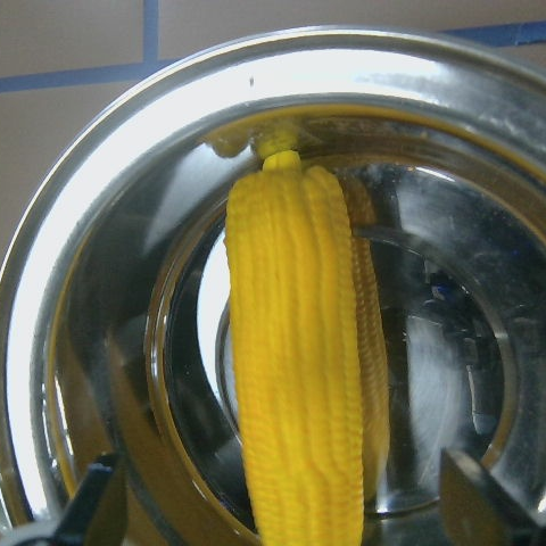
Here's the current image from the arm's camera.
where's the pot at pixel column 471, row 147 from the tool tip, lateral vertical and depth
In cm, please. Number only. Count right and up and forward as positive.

[+5.2, +9.4, -0.3]

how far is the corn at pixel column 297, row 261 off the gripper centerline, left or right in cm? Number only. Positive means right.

+0.7

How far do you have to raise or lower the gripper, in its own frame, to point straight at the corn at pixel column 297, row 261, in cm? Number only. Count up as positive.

+6.0

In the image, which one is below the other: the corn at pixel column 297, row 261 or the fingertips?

the fingertips

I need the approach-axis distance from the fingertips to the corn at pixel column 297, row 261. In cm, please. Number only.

2.7

